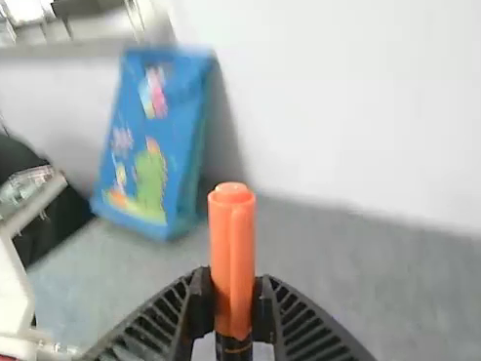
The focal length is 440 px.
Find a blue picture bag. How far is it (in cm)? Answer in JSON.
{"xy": [146, 187], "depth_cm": 74.2}
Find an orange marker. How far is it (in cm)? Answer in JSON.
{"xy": [230, 201], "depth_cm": 10.4}
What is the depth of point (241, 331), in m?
0.122
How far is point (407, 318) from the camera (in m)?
0.444
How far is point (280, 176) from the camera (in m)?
0.685
